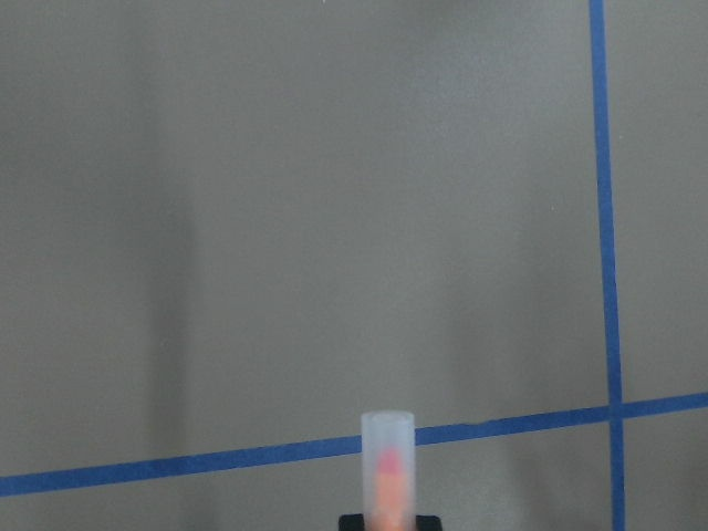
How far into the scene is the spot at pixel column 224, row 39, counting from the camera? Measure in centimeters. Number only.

27

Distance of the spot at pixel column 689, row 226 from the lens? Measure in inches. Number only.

13

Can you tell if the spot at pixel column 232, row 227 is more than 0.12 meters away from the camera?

yes

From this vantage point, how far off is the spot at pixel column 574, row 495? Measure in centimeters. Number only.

32

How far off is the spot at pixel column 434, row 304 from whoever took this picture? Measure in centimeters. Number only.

30

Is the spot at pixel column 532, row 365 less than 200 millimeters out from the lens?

no

